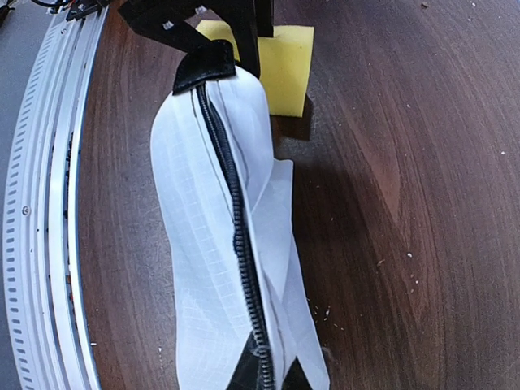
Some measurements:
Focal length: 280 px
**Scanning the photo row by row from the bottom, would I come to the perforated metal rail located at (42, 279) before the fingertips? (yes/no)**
No.

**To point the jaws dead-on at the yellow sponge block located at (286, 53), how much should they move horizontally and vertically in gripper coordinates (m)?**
Go 0.013 meters right and 0.105 meters up.

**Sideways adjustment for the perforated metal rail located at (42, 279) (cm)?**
Probably 21.9 centimeters left.

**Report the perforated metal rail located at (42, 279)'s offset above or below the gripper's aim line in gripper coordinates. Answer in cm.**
It's 7.1 centimeters down in the gripper's frame.

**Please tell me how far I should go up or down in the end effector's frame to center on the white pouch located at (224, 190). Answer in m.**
Move 0.044 meters up.

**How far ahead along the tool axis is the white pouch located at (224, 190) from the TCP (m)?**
Roughly 0.038 meters.

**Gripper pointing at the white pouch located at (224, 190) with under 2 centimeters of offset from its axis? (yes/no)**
no

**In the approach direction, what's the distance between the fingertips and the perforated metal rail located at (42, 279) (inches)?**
Looks like 3.4 inches.

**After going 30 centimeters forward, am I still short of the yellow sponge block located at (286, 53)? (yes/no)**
no

